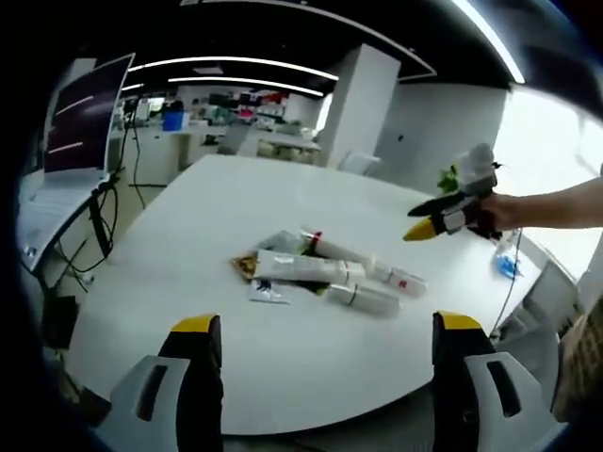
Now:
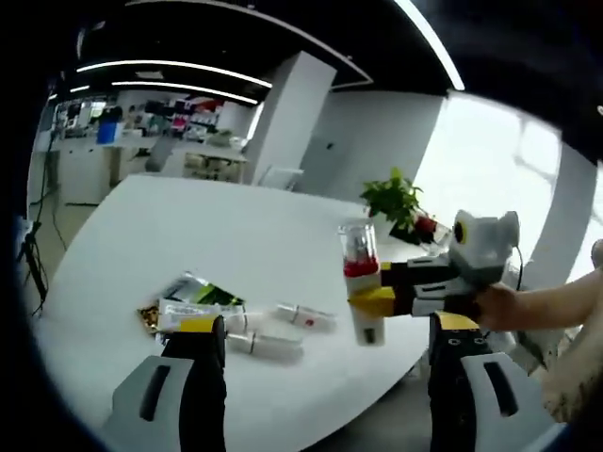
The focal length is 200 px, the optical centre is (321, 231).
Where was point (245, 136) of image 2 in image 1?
[314, 126]
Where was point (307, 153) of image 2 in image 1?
[380, 143]
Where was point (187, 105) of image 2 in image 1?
[252, 97]
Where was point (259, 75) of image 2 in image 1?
[324, 68]
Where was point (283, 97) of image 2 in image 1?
[351, 88]
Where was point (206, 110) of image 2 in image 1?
[272, 102]
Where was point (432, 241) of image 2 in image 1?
[502, 238]
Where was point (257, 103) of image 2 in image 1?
[323, 95]
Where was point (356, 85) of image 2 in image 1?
[421, 77]
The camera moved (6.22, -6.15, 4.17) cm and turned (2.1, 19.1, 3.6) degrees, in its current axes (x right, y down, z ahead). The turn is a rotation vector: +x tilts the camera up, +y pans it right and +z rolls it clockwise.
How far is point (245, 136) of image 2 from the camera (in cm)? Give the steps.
Same point in image 1: (314, 126)
Lens distortion: too large to triangulate
Depth by eye ≈ 521.8 cm
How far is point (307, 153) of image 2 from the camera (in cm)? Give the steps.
Same point in image 1: (380, 143)
Lens distortion: too large to triangulate
Depth by eye ≈ 364.6 cm
